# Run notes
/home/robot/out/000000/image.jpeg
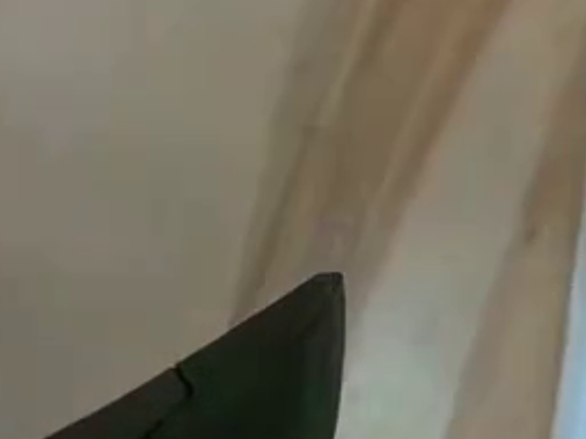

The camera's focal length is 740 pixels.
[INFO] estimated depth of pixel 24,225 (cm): 13.5
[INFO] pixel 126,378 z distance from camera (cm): 14.4
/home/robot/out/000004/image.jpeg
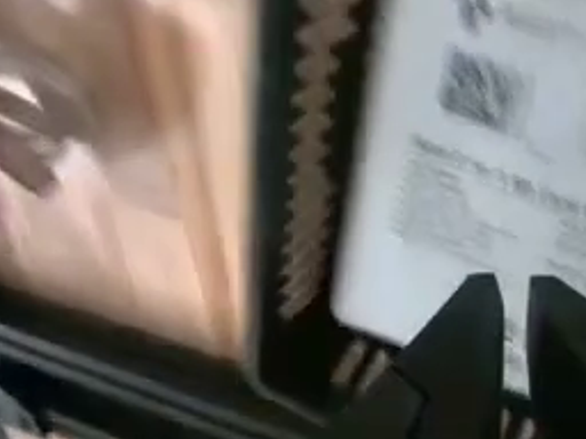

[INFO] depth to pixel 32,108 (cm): 24.0
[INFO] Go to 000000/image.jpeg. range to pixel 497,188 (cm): 12.3
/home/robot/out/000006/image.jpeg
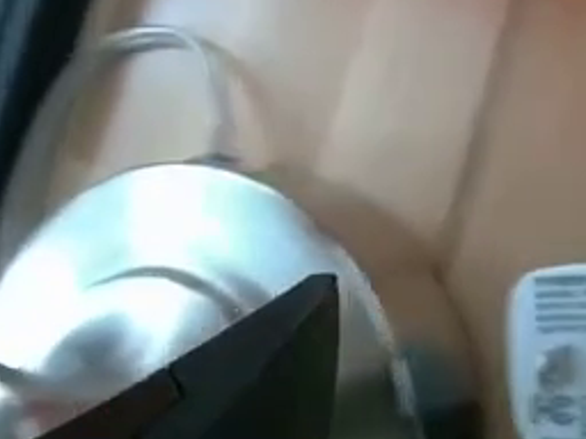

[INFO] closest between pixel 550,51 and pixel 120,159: pixel 550,51
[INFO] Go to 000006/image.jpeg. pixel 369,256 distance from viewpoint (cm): 17.1
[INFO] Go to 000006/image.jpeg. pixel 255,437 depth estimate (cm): 7.4
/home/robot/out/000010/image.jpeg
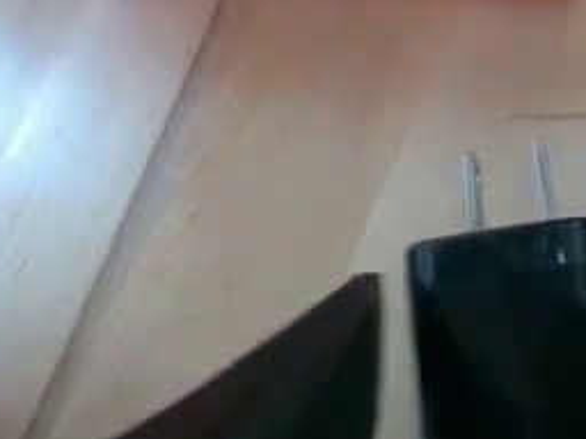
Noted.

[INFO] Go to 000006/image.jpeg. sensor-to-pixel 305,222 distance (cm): 16.6
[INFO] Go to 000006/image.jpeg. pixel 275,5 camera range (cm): 20.6
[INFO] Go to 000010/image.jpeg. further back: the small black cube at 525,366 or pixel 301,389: small black cube at 525,366
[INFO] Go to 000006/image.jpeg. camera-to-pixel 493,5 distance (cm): 17.1
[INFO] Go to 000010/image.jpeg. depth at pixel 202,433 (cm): 6.5
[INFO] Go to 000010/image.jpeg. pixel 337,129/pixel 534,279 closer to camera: pixel 534,279
